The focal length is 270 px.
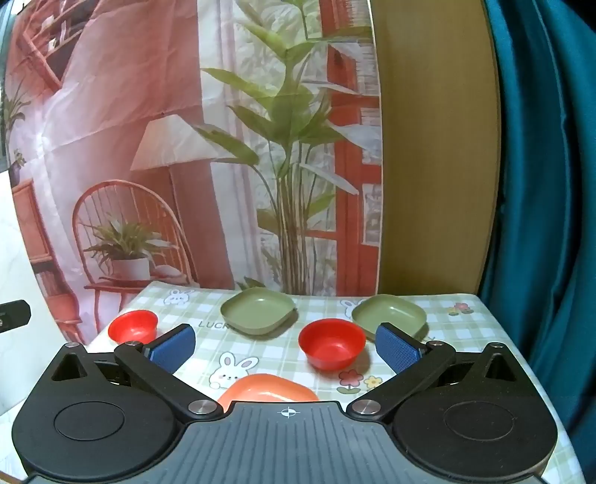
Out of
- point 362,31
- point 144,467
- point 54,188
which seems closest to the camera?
point 144,467

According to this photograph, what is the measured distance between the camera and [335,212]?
63.3 centimetres

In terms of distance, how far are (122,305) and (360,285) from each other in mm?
767

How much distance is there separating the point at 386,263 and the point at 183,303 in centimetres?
53.3

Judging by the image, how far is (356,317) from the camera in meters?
0.570

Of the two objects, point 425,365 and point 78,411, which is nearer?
point 78,411

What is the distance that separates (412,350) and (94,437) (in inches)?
4.02

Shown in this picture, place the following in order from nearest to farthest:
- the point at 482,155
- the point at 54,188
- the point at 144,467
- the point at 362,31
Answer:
the point at 144,467 → the point at 362,31 → the point at 482,155 → the point at 54,188

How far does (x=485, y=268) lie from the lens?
615 millimetres

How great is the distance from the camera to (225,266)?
0.756m

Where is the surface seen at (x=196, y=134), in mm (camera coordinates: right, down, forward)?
(-203, -287, 571)

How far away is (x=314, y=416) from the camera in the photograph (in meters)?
0.056

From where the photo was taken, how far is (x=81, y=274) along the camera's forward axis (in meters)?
0.786

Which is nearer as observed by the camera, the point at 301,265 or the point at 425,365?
the point at 425,365

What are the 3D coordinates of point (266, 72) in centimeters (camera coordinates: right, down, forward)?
(-4.0, -40.3, 50.1)

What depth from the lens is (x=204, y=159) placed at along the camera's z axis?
0.600m

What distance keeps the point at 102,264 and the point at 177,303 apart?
344 millimetres

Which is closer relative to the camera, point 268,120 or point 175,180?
point 268,120

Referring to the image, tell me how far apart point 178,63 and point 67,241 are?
661 millimetres

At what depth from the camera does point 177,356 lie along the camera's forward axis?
107 millimetres

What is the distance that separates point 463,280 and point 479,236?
13.2 centimetres

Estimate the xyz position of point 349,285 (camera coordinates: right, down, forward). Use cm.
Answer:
(16.5, 6.5, 70.7)

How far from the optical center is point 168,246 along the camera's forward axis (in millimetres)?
736
